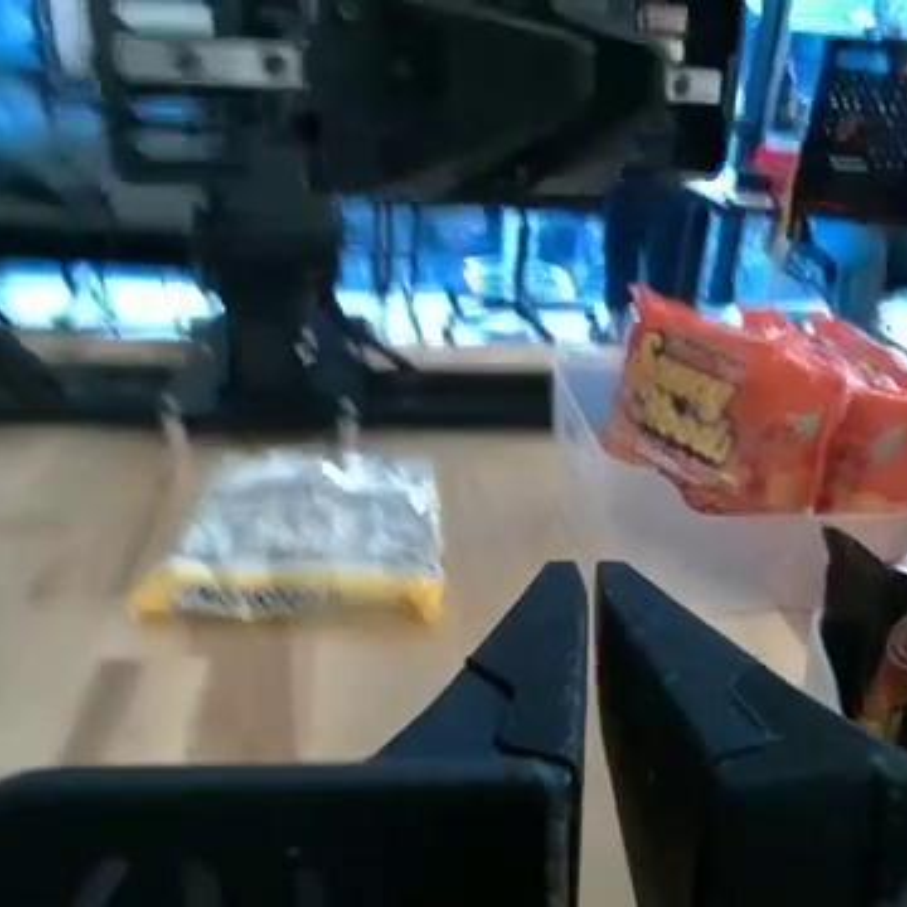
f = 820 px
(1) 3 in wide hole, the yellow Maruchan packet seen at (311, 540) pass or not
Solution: No.
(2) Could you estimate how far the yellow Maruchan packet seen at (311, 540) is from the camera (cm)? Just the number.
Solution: 37.5
